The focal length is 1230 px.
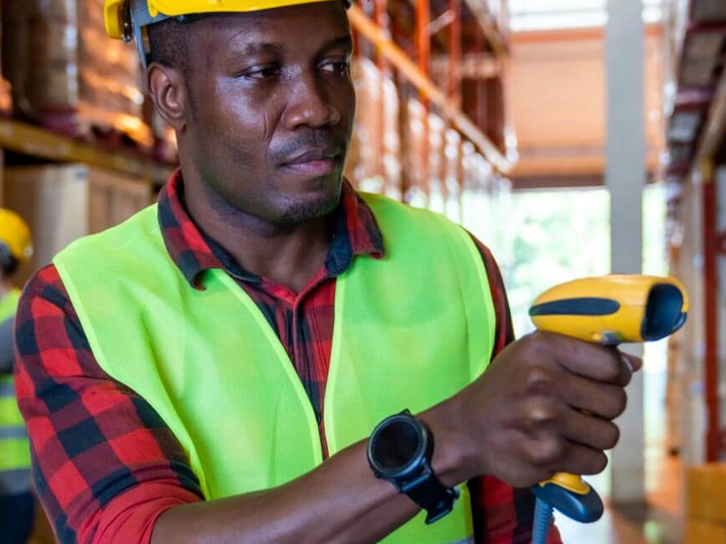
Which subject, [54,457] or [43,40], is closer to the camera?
[54,457]

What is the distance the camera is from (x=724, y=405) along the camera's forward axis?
959 cm

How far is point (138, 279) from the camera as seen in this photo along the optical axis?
1.62m

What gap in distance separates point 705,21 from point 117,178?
3.57m

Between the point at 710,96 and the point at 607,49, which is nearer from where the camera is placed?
the point at 710,96

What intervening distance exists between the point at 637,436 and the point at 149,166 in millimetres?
6325

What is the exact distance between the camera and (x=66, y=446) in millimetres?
1495

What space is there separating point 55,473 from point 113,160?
6065mm

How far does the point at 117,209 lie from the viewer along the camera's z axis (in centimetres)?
739

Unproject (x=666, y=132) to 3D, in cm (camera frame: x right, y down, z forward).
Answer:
(224, -103, 913)

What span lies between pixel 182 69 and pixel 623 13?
7.80 metres

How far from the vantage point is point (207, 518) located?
1.32 meters

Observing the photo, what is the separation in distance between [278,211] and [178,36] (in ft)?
0.96

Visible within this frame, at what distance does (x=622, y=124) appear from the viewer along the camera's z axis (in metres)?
8.91

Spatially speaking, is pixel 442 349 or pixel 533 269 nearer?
pixel 442 349

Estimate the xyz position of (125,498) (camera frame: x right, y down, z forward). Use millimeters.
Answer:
(-274, 261, 1407)

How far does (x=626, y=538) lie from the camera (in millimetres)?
10296

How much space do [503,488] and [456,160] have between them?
43.8 ft

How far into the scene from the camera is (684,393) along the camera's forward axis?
11.1 metres

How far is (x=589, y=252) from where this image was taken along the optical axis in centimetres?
2758

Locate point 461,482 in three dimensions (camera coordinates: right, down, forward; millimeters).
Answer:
(100, 214, 1251)

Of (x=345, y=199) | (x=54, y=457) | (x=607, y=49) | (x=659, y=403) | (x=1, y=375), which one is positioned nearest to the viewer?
(x=54, y=457)

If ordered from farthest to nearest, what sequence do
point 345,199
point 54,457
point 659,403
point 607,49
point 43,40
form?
1. point 659,403
2. point 607,49
3. point 43,40
4. point 345,199
5. point 54,457
